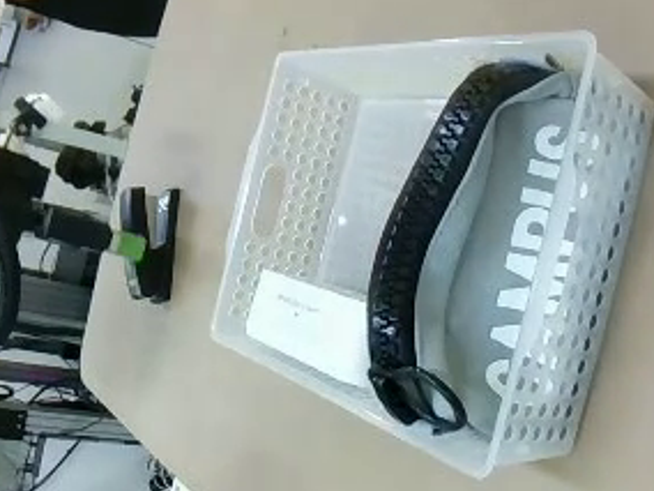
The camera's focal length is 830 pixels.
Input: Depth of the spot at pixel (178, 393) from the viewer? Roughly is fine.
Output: 78 cm.
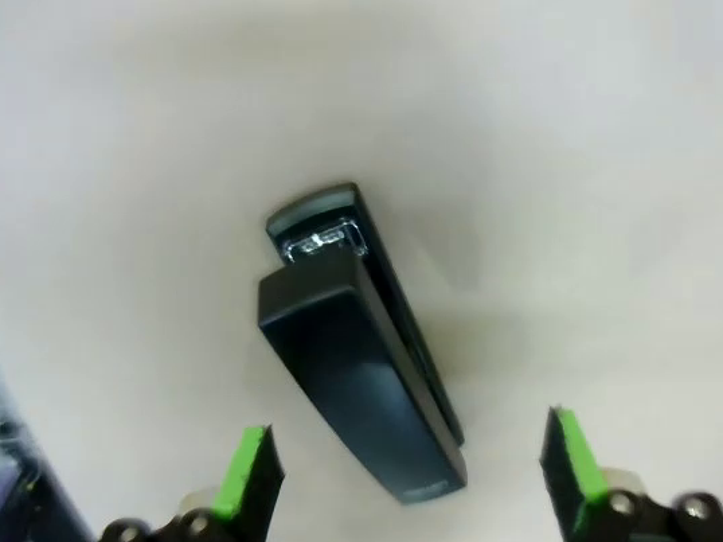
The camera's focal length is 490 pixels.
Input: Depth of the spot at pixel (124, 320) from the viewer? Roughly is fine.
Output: 19 cm.
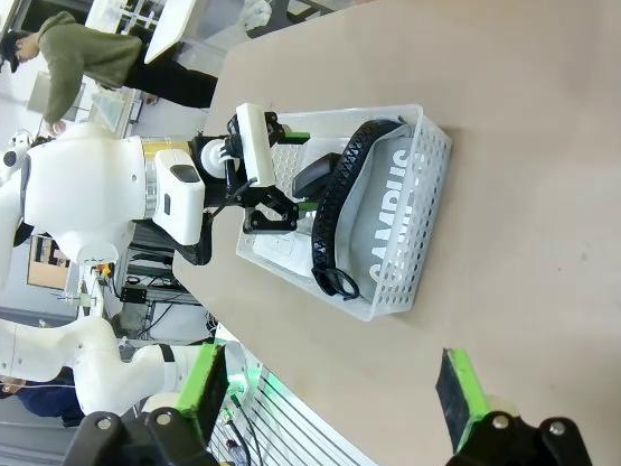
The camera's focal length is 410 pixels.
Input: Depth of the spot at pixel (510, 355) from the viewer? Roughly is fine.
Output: 33 cm.
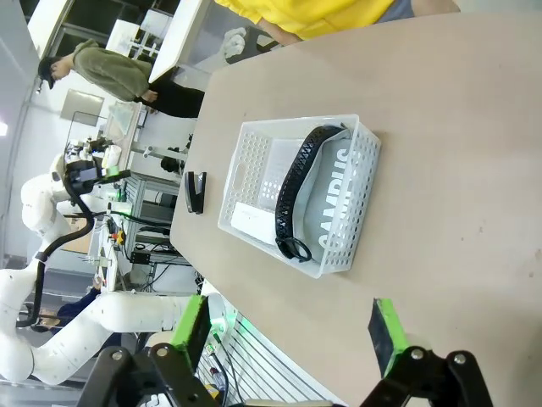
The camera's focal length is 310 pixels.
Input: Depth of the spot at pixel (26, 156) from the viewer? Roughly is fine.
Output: 439 cm.
